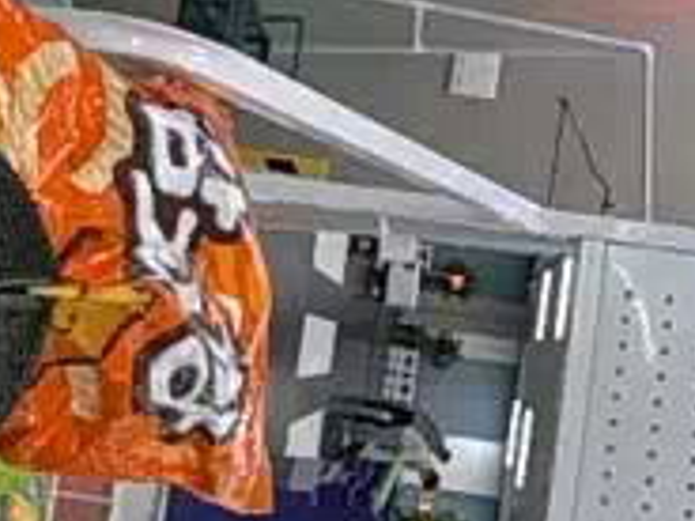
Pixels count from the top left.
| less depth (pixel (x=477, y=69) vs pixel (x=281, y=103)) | pixel (x=281, y=103) |
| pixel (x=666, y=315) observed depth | 0.514 metres |
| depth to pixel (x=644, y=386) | 0.508 metres |
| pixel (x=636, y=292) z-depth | 0.518 metres |
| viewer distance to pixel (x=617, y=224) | 0.528 metres |
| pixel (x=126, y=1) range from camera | 2.315 metres |
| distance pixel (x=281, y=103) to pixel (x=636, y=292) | 0.294 metres |
